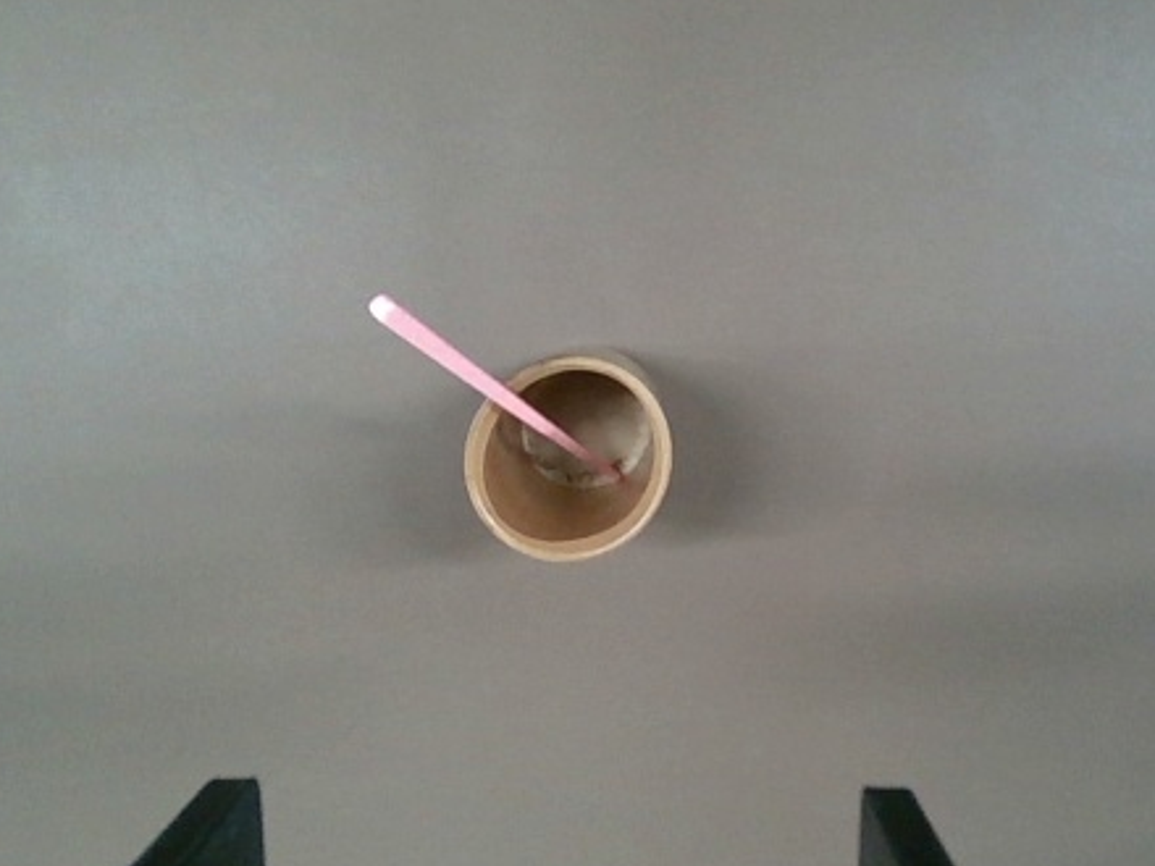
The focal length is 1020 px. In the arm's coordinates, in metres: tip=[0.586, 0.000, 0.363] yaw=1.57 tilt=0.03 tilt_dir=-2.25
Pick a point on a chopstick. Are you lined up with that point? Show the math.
Chopstick: pixel (494, 387)
Spot straight below the gripper: (616, 525)
Gap right in the picture ~ -0.044 m
Gap up in the picture ~ 0.057 m
Picture right, in the arm's axes = (cos(yaw), sin(yaw)) = (cos(1.57), sin(1.57)) = (0.001, 1.000)
Picture up, in the arm's axes = (-sin(yaw), cos(yaw)) = (-1.000, 0.001)
Move = gap right * picture right + gap up * picture up = -0.044 * (0.001, 1.000) + 0.057 * (-1.000, 0.001) = (-0.057, -0.044) m
Goal = tip + move = (0.586, 0.000) + (-0.057, -0.044) = (0.529, -0.044) m
Distance to move = sqrt((-0.057)**2 + (-0.044)**2) = 0.072 m
Lined up (within 0.02 m)? 0.072 >= 0.02, so no
